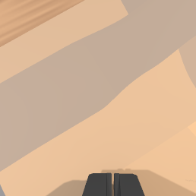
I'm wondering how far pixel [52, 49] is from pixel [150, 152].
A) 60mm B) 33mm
A
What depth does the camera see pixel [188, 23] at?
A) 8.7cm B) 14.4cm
B
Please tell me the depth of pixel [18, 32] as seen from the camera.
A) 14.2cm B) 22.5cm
A
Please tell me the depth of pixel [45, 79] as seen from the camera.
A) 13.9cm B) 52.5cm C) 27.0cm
A
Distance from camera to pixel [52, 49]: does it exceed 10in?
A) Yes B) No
B
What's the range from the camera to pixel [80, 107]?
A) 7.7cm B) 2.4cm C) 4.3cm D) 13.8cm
D
